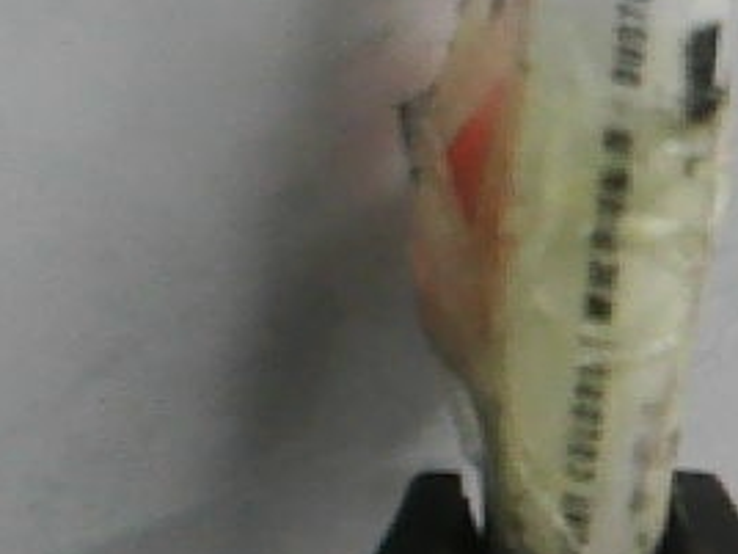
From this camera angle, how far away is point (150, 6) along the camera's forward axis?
10.1 centimetres

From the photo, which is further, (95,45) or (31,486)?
(31,486)

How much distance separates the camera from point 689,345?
0.097 m

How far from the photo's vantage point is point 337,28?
108mm

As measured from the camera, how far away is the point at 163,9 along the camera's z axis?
0.102 metres

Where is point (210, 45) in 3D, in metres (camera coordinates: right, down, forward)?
(-0.012, -0.018, 0.105)

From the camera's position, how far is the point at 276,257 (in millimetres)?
118

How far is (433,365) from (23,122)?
0.154 feet

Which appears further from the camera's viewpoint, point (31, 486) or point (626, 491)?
point (31, 486)

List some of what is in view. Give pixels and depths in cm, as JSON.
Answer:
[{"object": "pen", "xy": [637, 130], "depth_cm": 8.7}]

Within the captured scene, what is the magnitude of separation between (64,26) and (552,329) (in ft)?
0.133

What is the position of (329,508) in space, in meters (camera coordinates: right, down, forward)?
(-0.004, 0.023, 0.138)

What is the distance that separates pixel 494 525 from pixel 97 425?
0.037m

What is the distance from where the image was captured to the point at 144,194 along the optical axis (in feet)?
0.360

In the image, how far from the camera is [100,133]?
0.105m

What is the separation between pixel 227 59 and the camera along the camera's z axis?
106 millimetres
